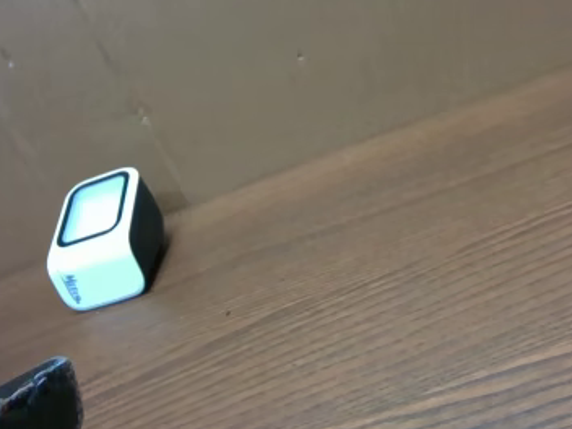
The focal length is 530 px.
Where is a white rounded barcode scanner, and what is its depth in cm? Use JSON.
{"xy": [111, 242], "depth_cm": 49.2}
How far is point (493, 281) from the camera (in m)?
0.364
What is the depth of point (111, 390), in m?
0.403
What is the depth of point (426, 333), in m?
0.344
